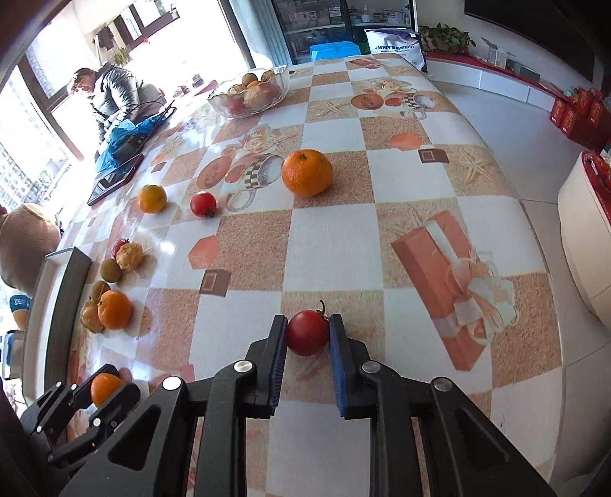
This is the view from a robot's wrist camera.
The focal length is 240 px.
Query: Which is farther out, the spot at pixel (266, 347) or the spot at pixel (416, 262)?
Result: spot at pixel (416, 262)
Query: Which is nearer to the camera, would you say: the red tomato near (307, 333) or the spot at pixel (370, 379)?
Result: spot at pixel (370, 379)
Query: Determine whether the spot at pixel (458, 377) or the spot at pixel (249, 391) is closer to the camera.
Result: spot at pixel (249, 391)
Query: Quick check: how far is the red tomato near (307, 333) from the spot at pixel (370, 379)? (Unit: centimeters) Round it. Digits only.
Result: 4
